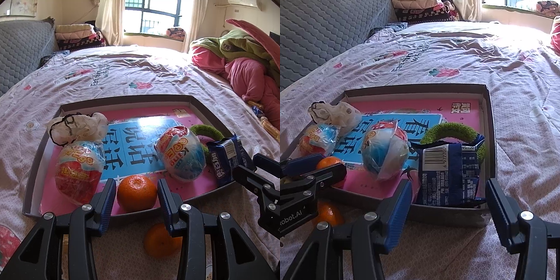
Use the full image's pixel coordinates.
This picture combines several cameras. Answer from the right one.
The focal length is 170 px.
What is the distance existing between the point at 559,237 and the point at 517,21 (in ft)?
9.61

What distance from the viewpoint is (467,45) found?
1.789 ft

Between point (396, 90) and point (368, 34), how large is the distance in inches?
46.20

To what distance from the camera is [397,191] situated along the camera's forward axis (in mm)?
103

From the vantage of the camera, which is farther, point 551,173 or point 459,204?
point 551,173

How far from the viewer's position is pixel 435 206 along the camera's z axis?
120mm

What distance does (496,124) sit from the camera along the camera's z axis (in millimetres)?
236

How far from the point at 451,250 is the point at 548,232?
3.49 inches

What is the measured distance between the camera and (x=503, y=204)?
3.16 inches

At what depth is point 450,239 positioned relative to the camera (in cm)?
13.0

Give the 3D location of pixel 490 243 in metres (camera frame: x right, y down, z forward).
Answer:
(0.056, 0.089, 0.119)

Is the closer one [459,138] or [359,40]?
[459,138]

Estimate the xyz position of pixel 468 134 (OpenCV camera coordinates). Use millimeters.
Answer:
(55, -6, 189)

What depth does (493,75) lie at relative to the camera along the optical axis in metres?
0.36

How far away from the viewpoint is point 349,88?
41.6cm

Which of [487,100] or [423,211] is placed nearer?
[423,211]
